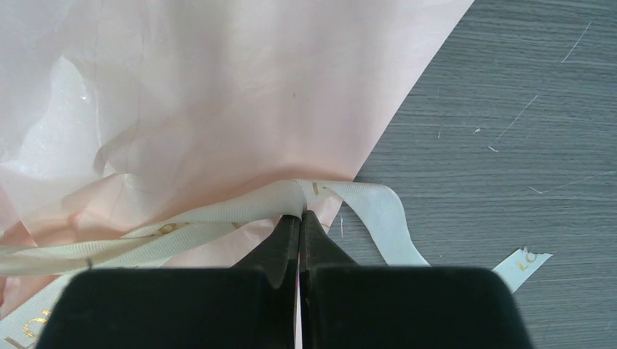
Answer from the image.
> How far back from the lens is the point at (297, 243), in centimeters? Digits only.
10.6
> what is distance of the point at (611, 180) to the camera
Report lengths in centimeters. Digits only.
22.2
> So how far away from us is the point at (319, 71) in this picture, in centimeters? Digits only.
17.1
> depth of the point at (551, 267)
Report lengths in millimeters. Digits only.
232
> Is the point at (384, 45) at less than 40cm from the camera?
Yep
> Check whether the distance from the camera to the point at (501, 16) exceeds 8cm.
Yep
